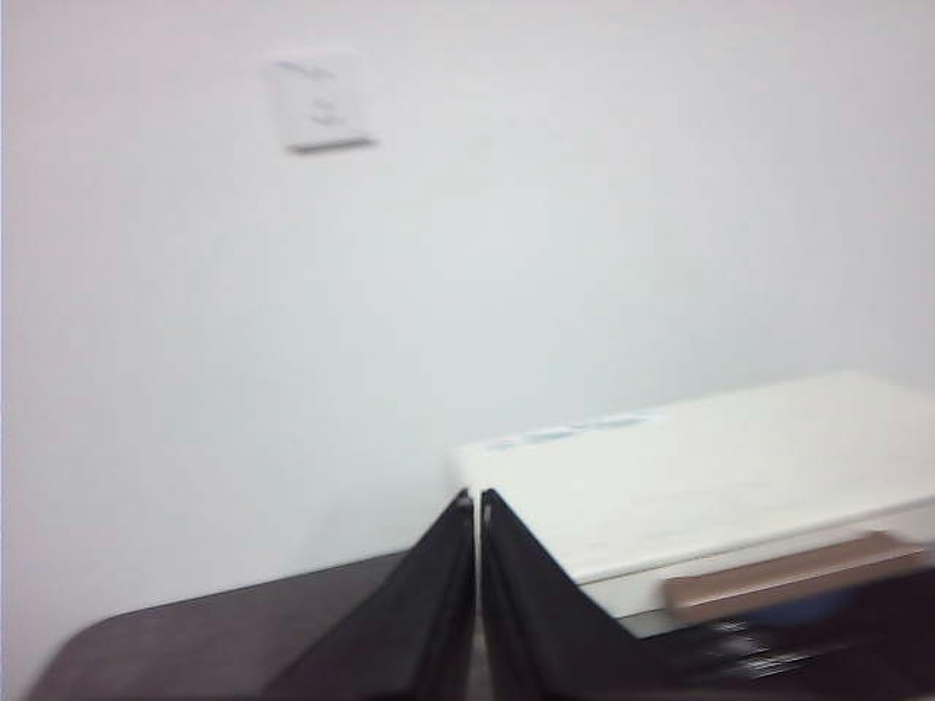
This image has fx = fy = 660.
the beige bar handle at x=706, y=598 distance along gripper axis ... 15.9 cm
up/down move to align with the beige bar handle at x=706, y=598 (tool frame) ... 15.8 cm down
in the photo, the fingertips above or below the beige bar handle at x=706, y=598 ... Above
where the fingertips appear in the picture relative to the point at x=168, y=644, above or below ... Above
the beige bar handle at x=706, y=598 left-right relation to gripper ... Right
